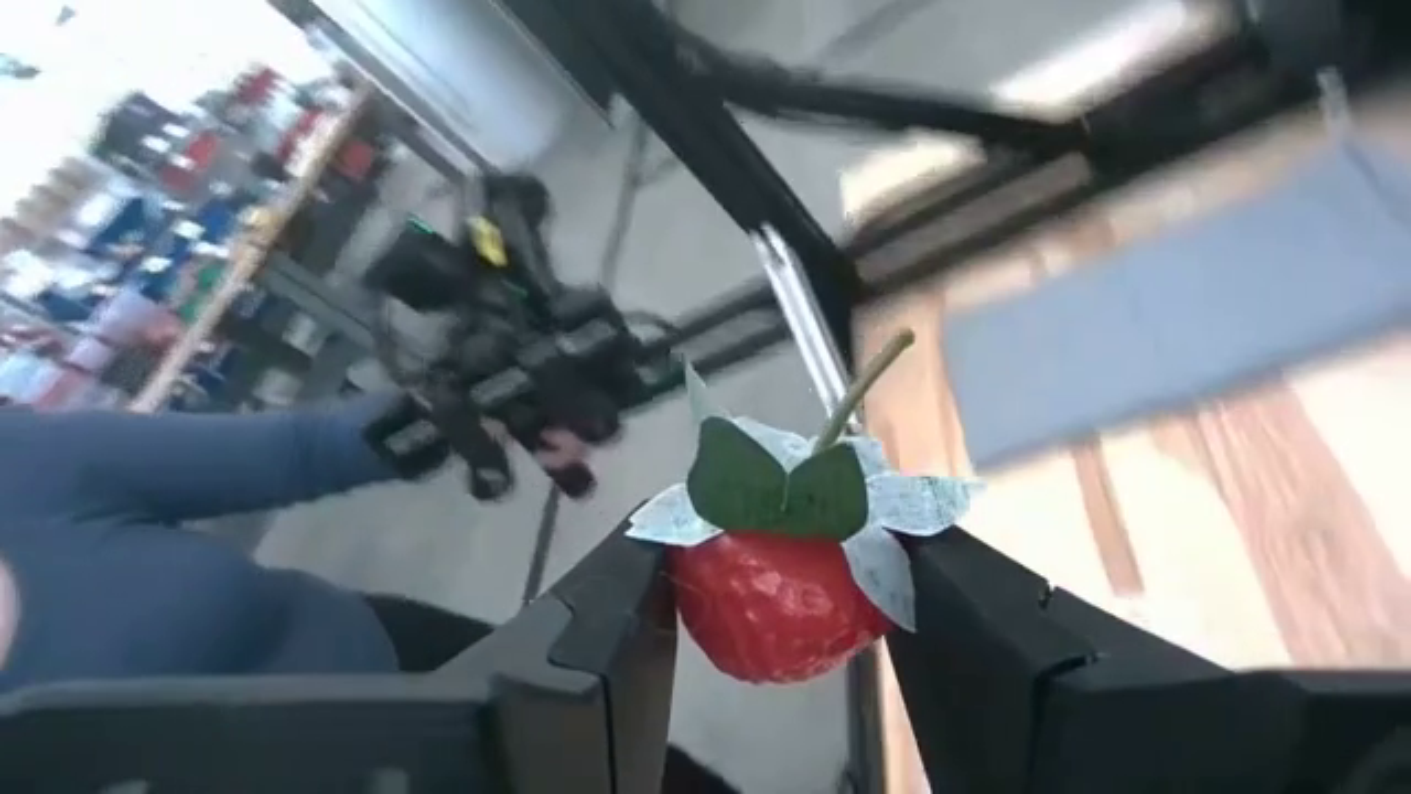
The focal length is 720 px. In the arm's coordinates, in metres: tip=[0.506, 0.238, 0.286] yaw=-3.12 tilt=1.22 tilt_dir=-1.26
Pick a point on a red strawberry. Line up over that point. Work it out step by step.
Red strawberry: pixel (768, 601)
Spot straight below the gripper: (775, 523)
Gap right in the image ≈ 0.006 m
Gap up in the image ≈ -0.020 m
Image right, in the arm's axes = (cos(yaw), sin(yaw)) = (cos(-3.12), sin(-3.12)) = (-1.000, -0.022)
Image up, in the arm's axes = (-sin(yaw), cos(yaw)) = (0.022, -1.000)
Move = gap right × image right + gap up × image up = 0.006 × (-1.000, -0.022) + (-0.020) × (0.022, -1.000) = (-0.006, 0.020) m
New position = tip + move = (0.506, 0.238) + (-0.006, 0.020) = (0.500, 0.258) m
Distance to move = √((-0.006)² + 0.020²) = 0.021 m
Lined up before the move (within 0.02 m)? 0.021 ≥ 0.02, so no
